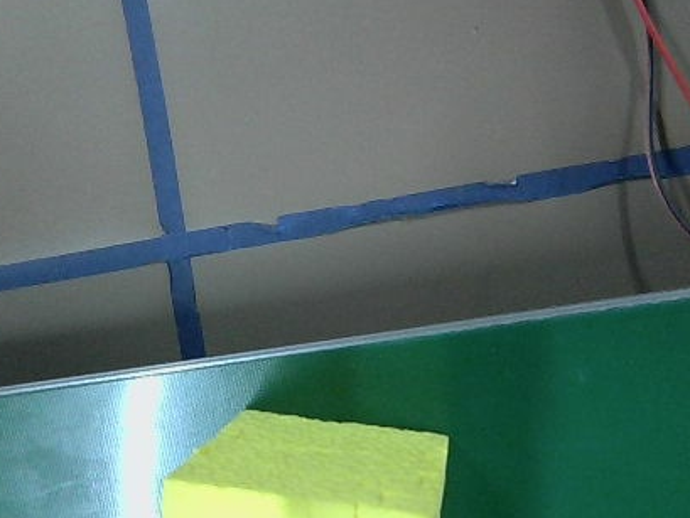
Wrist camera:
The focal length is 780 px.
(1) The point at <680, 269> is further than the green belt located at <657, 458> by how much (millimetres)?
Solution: 63
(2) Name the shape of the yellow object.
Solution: Block-like, with flat faces and straight edges
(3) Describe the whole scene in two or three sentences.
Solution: A green surface with a bright glare on its left side fills the bottom of the view, and a yellow block rests on it, cut off by the lower edge. Beyond the green surface's pale edge is a greyish surface with strips of blue tape crossing on the left. Thin red and dark wires hang in at the upper right.
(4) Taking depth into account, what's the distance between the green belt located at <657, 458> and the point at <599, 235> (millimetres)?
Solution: 93
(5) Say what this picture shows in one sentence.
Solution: A yellow block sits on a shiny green surface beside a greyish area marked with crossing strips of blue tape.
